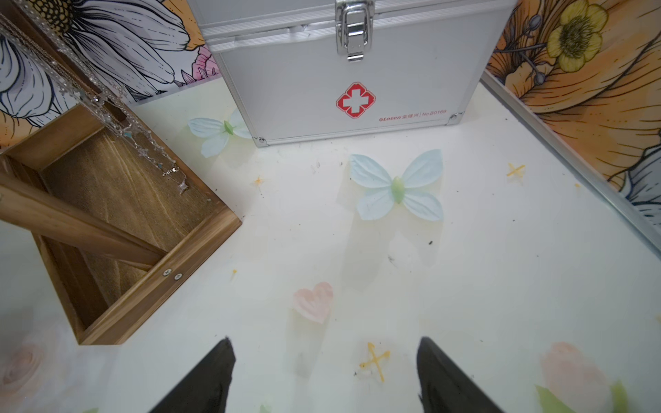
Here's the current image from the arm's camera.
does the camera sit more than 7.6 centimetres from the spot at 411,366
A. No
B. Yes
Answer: B. Yes
